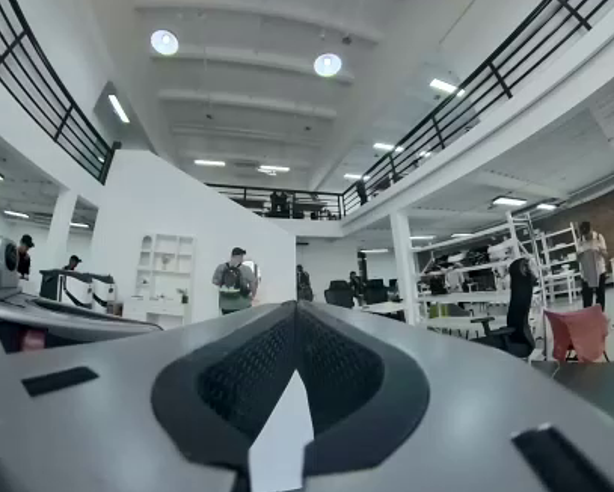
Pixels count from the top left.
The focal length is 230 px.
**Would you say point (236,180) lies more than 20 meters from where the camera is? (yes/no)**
no

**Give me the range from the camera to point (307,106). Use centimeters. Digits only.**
601.4

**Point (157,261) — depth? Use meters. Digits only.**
3.697

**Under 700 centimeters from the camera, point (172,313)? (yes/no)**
yes

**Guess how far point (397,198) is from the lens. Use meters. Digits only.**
4.069

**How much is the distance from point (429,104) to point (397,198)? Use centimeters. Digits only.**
401.0

